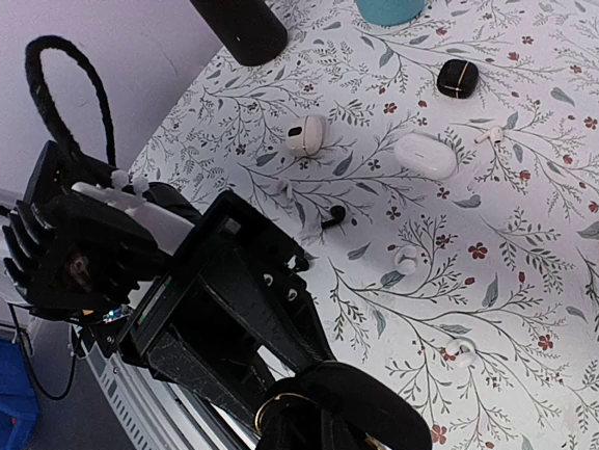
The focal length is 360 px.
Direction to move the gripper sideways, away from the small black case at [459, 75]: left.
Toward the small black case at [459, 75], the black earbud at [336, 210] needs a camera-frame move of 0.138 m to the right, 0.151 m up and 0.035 m back.
